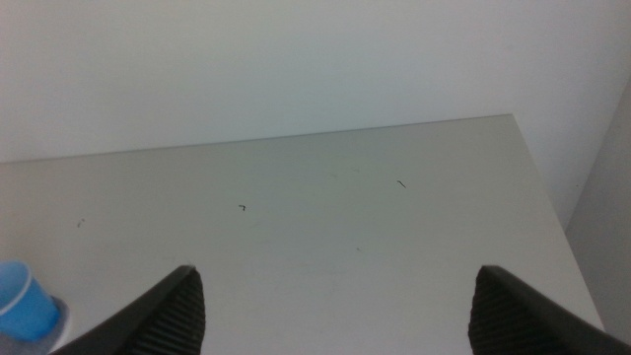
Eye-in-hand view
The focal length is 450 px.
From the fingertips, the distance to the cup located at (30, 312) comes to 44.6 centimeters.
